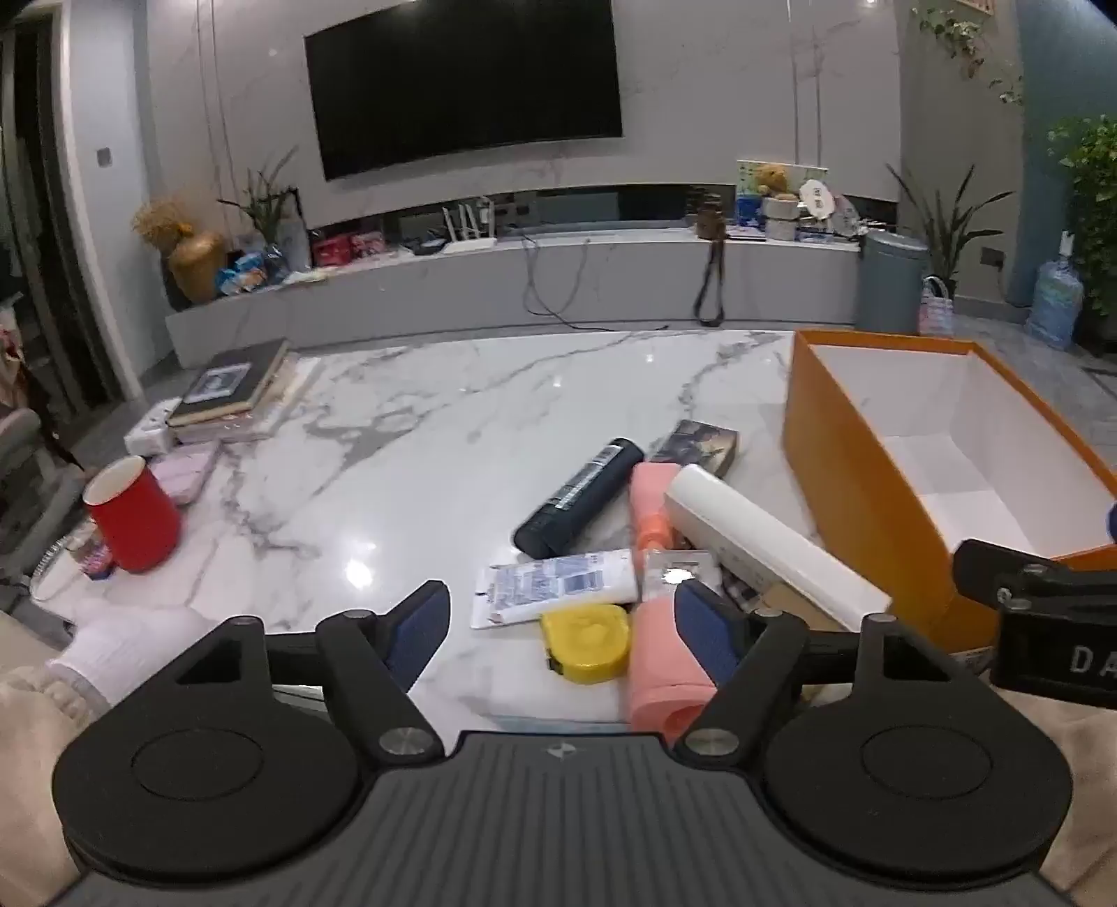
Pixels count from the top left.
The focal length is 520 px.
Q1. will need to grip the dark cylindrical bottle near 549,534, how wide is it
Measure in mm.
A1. 34 millimetres

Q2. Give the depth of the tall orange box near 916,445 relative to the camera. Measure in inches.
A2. 17.4 inches

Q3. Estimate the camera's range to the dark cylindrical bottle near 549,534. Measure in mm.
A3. 361 millimetres

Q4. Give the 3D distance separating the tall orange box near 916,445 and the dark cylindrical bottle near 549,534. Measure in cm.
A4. 38.7 centimetres

